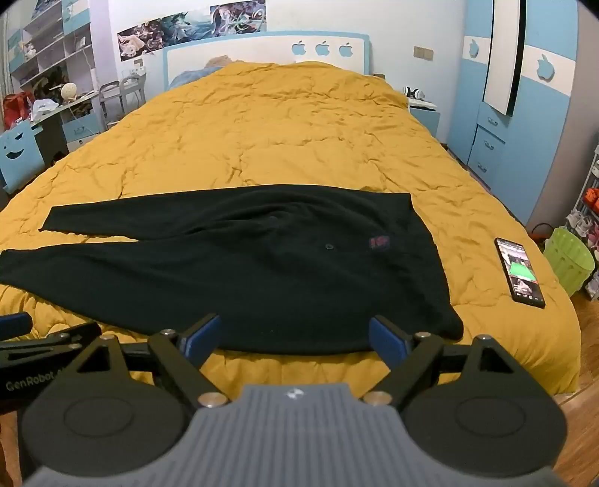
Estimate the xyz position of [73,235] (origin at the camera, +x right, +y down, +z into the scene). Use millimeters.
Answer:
(-499, -40, 482)

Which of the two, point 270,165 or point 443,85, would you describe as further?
point 443,85

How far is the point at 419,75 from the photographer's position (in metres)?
1.821

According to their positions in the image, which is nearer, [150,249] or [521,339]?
[521,339]

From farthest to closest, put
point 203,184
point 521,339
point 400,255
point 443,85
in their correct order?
point 443,85, point 203,184, point 400,255, point 521,339

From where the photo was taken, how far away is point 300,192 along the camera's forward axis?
22.87 inches

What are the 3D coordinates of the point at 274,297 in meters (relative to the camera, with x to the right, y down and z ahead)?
(-0.027, 0.057, 0.359)

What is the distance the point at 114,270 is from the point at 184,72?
5.758ft

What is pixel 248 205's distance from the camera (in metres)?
0.554

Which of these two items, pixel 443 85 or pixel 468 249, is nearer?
pixel 468 249

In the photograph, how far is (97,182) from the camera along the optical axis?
668 millimetres

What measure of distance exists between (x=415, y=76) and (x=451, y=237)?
2.090 metres

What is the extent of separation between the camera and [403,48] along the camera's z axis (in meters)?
1.679

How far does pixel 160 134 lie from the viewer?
3.243 ft

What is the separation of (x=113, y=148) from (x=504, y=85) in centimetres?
219.6

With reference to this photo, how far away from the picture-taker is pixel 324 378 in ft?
0.927

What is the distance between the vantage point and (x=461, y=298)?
34.9cm

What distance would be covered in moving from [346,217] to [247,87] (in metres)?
1.395

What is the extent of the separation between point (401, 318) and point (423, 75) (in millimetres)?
2348

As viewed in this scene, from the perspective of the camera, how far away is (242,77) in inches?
58.44

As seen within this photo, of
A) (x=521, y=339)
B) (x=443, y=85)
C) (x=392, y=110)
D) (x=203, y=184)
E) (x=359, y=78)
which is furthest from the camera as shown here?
(x=443, y=85)

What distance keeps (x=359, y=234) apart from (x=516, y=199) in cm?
165.5

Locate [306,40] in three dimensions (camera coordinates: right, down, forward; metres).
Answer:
(0.079, -1.626, 1.691)
